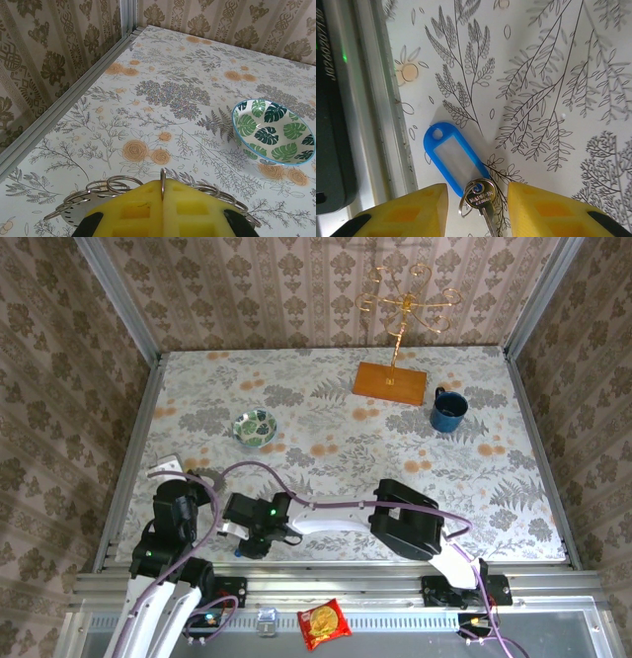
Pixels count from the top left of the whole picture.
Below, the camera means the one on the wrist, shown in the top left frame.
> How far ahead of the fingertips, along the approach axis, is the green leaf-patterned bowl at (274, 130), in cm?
22.0 cm
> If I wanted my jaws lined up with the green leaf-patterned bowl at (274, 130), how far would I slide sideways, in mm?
197 mm to the right
